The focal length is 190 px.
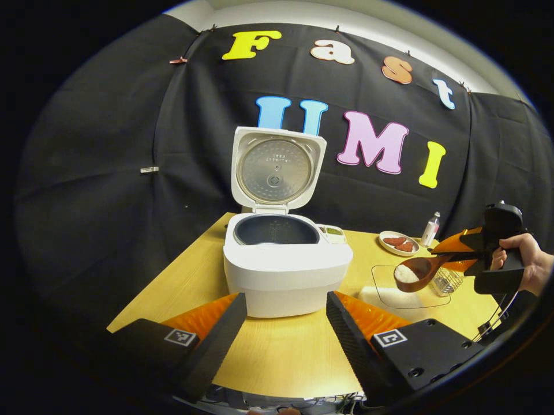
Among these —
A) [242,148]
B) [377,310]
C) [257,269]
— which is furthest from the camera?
[242,148]

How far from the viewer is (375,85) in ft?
1.96

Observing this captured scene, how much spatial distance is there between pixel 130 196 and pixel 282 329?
2.722ft

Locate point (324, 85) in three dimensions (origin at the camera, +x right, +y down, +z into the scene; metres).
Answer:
(0.205, -0.634, 0.639)

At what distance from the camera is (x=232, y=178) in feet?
1.55

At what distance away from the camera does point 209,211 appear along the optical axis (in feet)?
2.91

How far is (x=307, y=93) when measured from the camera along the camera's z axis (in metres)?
0.66

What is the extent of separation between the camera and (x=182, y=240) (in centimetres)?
91.7

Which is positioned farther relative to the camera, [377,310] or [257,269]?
[257,269]

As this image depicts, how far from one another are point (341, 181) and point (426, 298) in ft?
2.08

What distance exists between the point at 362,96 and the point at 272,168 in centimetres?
62.9

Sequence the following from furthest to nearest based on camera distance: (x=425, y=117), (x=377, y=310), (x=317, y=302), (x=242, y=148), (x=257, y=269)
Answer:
(x=425, y=117)
(x=242, y=148)
(x=317, y=302)
(x=257, y=269)
(x=377, y=310)

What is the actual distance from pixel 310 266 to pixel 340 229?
1.931 feet

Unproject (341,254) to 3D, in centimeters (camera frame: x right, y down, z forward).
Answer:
(10.9, 9.1, 29.2)

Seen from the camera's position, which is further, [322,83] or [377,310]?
[322,83]

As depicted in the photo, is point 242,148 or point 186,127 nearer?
point 242,148

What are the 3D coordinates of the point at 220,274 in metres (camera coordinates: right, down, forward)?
(-0.156, 0.205, 0.452)

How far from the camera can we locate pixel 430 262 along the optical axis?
10.40 inches

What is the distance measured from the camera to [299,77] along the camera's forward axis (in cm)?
63.7

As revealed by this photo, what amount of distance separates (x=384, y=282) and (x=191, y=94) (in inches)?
46.58

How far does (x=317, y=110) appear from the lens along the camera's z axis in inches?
27.02

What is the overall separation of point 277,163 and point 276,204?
0.13m

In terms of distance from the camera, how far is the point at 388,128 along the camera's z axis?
664 millimetres
